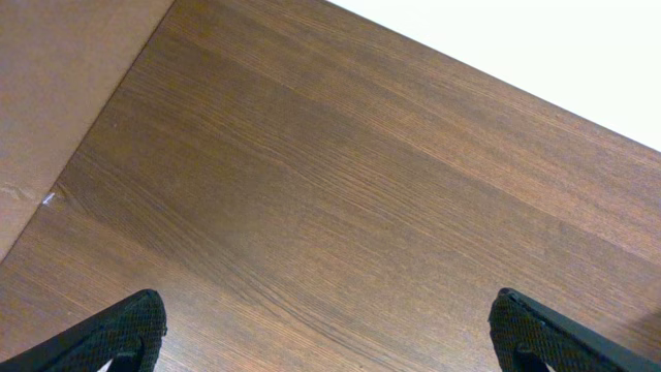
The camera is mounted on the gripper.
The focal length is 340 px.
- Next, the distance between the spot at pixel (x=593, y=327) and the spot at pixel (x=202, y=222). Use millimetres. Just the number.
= 512
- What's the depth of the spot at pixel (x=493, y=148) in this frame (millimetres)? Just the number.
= 455
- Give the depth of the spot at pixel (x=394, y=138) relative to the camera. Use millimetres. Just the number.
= 456
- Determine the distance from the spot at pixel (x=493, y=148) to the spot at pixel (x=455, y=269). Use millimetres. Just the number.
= 172
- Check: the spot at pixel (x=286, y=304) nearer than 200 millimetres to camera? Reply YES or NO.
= NO
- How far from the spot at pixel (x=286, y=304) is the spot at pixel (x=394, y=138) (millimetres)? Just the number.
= 257
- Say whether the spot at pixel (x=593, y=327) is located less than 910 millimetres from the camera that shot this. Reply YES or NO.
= YES
